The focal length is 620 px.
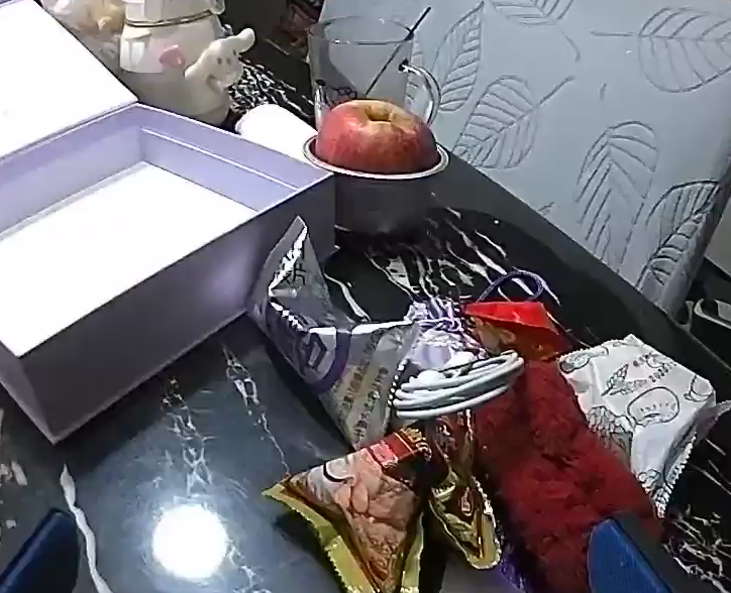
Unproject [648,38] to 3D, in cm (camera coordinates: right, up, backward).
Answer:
(26.8, 24.4, -50.5)

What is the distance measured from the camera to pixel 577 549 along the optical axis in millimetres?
196

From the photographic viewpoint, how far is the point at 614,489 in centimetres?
20.5

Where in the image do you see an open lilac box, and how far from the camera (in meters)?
(119,245), 0.410 meters

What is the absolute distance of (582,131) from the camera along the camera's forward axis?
0.558m

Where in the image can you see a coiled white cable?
(452, 381)

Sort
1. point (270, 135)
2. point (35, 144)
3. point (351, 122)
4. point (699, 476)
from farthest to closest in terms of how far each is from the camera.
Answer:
1. point (270, 135)
2. point (35, 144)
3. point (351, 122)
4. point (699, 476)

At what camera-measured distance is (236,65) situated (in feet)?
1.722

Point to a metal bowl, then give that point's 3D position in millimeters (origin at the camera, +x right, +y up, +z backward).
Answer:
(385, 204), at (13, 59, -394)

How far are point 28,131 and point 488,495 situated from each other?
422 mm

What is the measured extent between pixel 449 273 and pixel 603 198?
9.03 inches

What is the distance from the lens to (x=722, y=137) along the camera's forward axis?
444mm

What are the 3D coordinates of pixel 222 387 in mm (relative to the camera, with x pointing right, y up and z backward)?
(-74, -48, -316)

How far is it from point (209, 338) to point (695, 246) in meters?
0.404

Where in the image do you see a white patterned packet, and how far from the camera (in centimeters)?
[644, 406], 26.3 centimeters

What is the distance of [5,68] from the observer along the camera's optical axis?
0.454 metres

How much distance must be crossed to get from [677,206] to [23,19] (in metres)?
0.630

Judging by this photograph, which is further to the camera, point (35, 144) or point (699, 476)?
point (35, 144)

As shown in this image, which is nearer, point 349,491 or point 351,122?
point 349,491

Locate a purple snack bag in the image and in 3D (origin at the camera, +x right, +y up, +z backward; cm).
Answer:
(331, 346), at (-1.5, -2.3, -28.1)

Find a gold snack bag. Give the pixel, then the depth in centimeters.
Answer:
(382,527), 20.4 centimeters

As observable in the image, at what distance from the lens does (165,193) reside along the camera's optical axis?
1.530 ft

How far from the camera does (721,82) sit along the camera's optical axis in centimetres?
43.7
